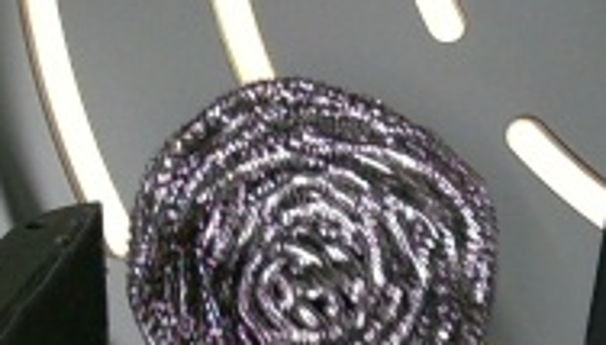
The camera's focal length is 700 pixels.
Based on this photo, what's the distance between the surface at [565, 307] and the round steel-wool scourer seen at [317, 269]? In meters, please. 0.063 m
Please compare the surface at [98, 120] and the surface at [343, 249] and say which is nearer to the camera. the surface at [343, 249]
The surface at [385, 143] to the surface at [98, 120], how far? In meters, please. 0.069 m
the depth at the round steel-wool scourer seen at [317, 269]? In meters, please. 0.106 m
